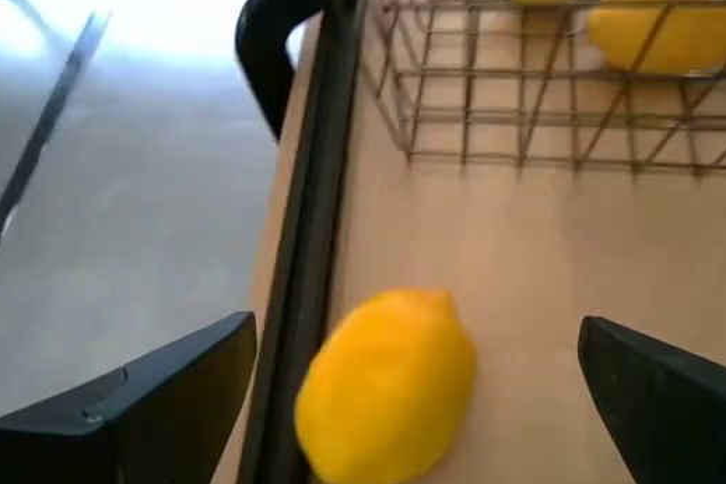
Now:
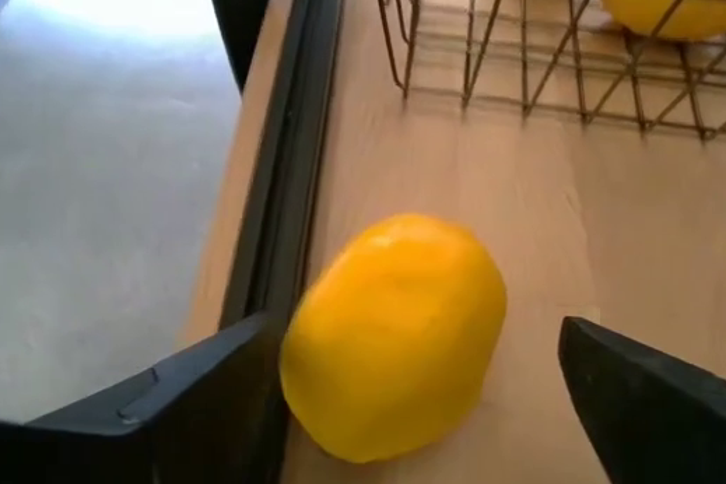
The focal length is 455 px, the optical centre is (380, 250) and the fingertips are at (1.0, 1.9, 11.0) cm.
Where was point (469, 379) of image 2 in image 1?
[444, 421]
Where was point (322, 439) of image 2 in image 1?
[327, 476]
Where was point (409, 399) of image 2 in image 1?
[389, 444]
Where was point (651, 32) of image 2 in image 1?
[631, 68]
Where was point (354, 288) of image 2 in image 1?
[347, 357]
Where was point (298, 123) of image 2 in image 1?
[314, 201]
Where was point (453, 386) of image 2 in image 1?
[429, 431]
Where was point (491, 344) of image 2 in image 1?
[467, 394]
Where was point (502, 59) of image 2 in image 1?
[499, 115]
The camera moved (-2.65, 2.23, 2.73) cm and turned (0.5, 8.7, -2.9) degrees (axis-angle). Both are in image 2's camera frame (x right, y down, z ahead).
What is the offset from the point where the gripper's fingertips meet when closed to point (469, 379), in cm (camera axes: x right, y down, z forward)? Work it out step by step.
Match in image 1: (444, 421)
Lens distortion: small
Without the rotation = (444, 421) rotated by (-0.5, -8.7, 2.9) degrees = (366, 425)
Parallax in x = 366 - 469 = -103 px
Pixels from centre = 366 - 380 = -14 px
Depth = (focal length * move right - pixels from centre * move ahead) / parallax = (455 * (-2.65) - (-14) * 2.73) / (-103) = (-1205.75 - (-38.22)) / (-103) = -1167.53 / (-103) = 11.3 cm
Right of the camera = (x - centre x) * depth / focal length = (469 - 380) * 11.3 / 455 = 2.2 cm
Down from the camera = (y - centre y) * depth / focal length = (379 - 250) * 11.3 / 455 = 3.2 cm
Offset = (right, down, depth) - fingertips = (2.2, 3.2, 11.3) - (1.0, 1.9, 11.0) = (1.2, 1.3, 0.3) cm
Would the fingertips close on that exact spot? maybe
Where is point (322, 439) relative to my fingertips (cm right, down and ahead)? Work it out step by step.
Match in image 1: (327, 476)
Lens distortion: small
Without the rotation = (327, 476) rotated by (-0.5, -8.7, 2.9) degrees = (243, 483)
Parallax in x = 243 - 322 = -79 px
Pixels from centre = 243 - 380 = -137 px
Depth = (focal length * move right - pixels from centre * move ahead) / parallax = (455 * (-2.65) - (-137) * 2.73) / (-79) = (-1205.75 - (-374.01)) / (-79) = -831.74 / (-79) = 10.5 cm
Right of the camera = (x - centre x) * depth / focal length = (322 - 380) * 10.5 / 455 = -1.3 cm
Down from the camera = (y - centre y) * depth / focal length = (439 - 250) * 10.5 / 455 = 4.4 cm
Offset = (right, down, depth) - fingertips = (-1.3, 4.4, 10.5) - (1.0, 1.9, 11.0) = (-2.3, 2.5, -0.5) cm
Would the fingertips close on that exact spot? no
